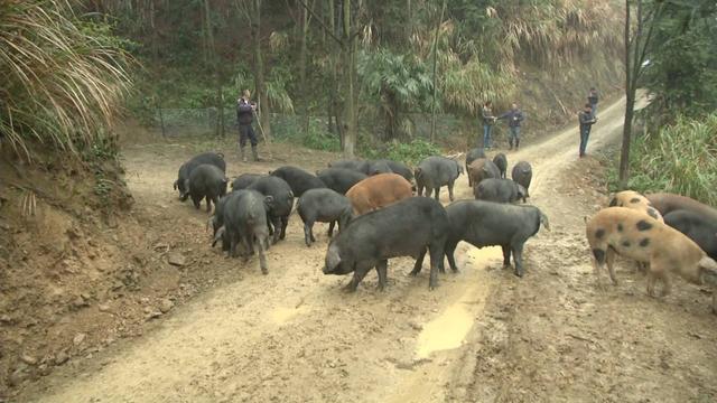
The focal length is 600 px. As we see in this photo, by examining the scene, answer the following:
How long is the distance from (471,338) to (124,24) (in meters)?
20.7

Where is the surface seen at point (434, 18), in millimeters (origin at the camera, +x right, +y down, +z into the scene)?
(3181, -7705, 25203)

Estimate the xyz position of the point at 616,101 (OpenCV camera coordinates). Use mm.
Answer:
(13771, -5347, 31953)

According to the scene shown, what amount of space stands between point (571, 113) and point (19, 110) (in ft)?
84.5

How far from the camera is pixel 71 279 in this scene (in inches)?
263

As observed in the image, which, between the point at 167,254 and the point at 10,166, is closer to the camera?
the point at 10,166

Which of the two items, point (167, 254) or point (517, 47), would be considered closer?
point (167, 254)

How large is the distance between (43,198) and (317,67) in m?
17.0

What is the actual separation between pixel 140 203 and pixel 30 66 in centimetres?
384

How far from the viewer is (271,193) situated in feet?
31.8

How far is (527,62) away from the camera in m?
28.3

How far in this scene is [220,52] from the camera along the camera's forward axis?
76.6 ft

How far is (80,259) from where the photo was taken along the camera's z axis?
274 inches

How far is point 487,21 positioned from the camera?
995 inches

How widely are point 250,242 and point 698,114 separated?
45.6 feet

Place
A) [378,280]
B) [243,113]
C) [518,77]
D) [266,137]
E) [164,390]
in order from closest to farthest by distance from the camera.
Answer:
[164,390] < [378,280] < [243,113] < [266,137] < [518,77]

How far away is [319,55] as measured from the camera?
915 inches

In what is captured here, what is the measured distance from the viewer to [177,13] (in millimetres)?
24141

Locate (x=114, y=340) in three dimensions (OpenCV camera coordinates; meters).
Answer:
(-2.61, 1.49, 6.42)

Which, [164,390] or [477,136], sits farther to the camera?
[477,136]

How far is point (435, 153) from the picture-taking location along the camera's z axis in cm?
1894

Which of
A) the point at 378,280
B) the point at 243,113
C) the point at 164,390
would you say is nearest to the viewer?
the point at 164,390

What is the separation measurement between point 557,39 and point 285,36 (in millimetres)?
13440
